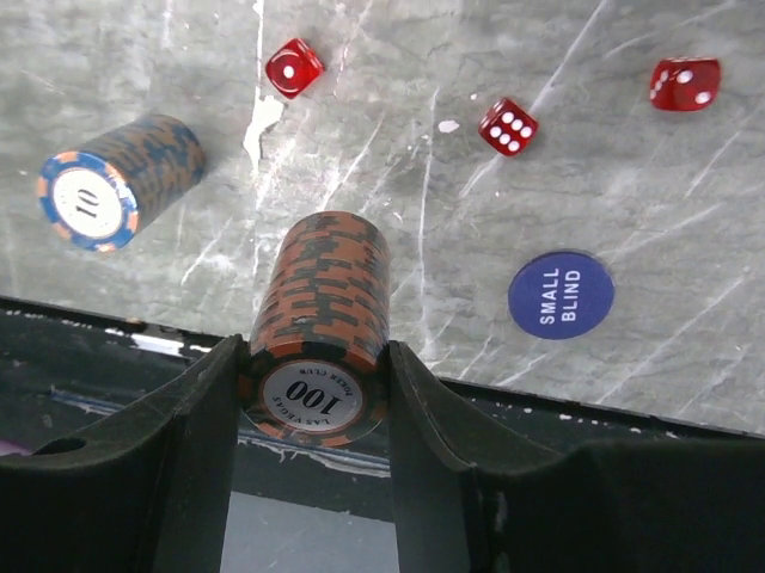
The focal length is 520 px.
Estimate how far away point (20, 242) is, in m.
0.29
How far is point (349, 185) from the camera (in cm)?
24.3
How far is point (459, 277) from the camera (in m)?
0.26
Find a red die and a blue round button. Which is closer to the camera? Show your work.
Red die: pixel (294, 66), depth ≈ 20.6 cm
Blue round button: pixel (562, 285), depth ≈ 24.6 cm
Compare the depths: 20.6 < 24.6
Closer to the camera: red die
